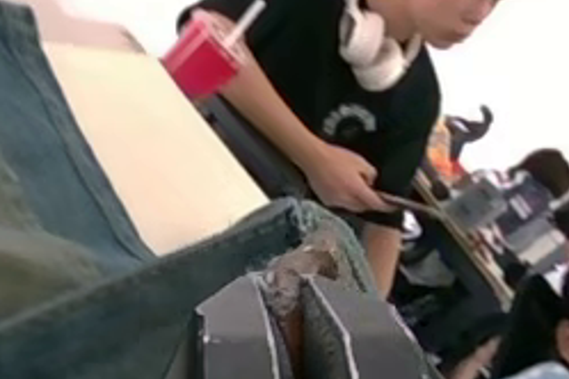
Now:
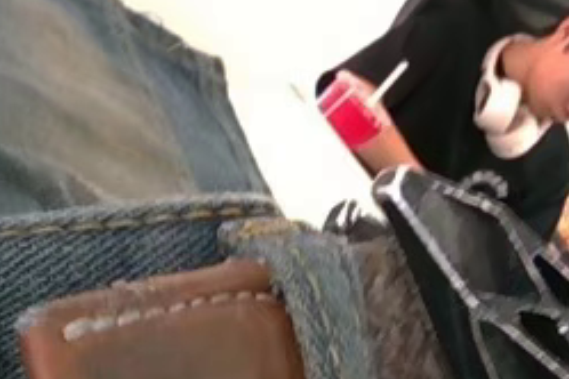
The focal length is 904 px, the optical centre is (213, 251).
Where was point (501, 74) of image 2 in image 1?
[364, 6]
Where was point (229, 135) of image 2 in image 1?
[42, 93]
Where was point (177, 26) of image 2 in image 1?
out of view
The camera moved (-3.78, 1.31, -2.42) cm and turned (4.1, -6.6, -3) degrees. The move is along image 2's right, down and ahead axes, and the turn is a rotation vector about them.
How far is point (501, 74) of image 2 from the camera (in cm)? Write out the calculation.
Same point in image 1: (364, 6)
Lens distortion: small
Without the rotation = (364, 6) rotated by (-4.1, 6.6, 3) degrees = (481, 80)
Parallax in x = 481 - 501 = -20 px
Pixels from centre = 481 - 213 = 268 px
Depth = (focal length * move right - pixels from centre * move ahead) / parallax = (904 * (-3.78) - 268 * (-2.42)) / (-20) = (-3417.12 - (-648.56)) / (-20) = -2768.56 / (-20) = 138.4 cm
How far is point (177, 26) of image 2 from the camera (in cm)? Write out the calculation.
Same point in image 1: out of view, so can't triangulate
Depth ≈ 52.7 cm
